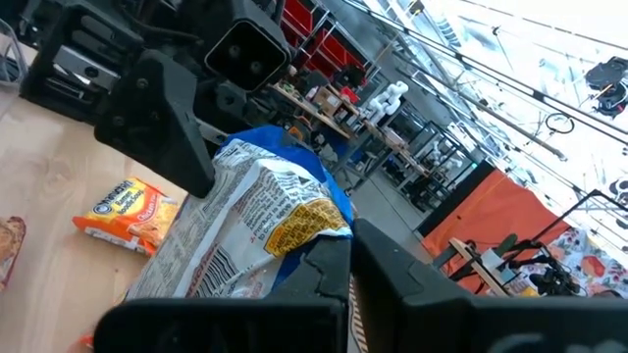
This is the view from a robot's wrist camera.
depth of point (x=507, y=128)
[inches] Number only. 185.7
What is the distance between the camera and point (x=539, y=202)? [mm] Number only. 3756
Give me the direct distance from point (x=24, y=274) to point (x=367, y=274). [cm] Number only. 38.7
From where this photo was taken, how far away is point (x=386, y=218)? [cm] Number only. 470.1
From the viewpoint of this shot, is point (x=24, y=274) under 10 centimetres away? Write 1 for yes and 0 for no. 0
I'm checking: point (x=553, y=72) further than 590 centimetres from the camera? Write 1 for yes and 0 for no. 0
